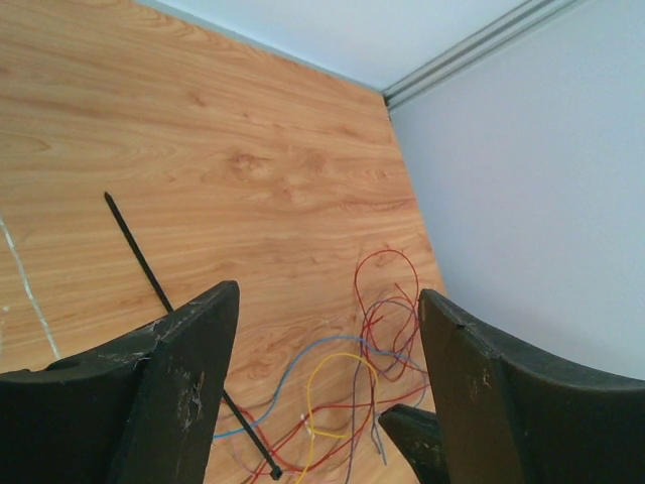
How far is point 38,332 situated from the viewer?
0.228 metres

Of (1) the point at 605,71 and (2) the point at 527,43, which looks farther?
(2) the point at 527,43

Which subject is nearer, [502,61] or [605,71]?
[605,71]

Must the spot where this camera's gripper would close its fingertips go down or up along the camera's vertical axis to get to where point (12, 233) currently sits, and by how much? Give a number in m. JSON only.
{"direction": "up", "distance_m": 0.026}

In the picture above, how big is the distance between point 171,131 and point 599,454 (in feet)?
1.173

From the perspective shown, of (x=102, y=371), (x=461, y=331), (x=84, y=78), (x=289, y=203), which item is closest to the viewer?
(x=102, y=371)

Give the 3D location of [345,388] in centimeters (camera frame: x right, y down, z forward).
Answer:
(1.7, 14.8, 40.8)

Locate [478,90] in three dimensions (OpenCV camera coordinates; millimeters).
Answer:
(254, -263, 663)

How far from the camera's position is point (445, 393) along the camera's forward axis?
0.371 ft

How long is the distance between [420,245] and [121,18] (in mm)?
485

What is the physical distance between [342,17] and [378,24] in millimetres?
65

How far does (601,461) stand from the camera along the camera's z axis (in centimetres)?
5.4

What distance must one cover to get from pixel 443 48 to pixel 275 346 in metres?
0.573

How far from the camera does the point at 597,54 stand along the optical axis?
56.1 cm

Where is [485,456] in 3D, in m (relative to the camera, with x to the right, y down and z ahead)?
(0.034, 0.046, 0.085)

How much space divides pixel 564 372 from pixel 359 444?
373mm

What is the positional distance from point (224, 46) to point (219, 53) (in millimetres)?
15

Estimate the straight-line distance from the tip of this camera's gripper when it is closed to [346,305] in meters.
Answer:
0.305

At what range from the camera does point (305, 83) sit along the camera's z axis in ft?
1.704

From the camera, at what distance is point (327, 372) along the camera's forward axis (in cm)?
39.5

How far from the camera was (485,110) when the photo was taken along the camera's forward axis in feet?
2.164

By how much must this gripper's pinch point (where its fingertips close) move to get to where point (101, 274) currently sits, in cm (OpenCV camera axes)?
(-15.2, 0.1, 11.3)

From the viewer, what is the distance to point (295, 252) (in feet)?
1.354

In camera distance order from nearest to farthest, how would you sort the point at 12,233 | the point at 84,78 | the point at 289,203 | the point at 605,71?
the point at 12,233 < the point at 84,78 < the point at 289,203 < the point at 605,71

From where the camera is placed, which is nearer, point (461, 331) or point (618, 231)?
point (461, 331)

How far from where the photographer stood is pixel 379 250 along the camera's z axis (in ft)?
1.761

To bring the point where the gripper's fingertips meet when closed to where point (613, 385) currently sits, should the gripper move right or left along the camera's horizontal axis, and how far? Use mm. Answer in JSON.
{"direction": "right", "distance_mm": 44}
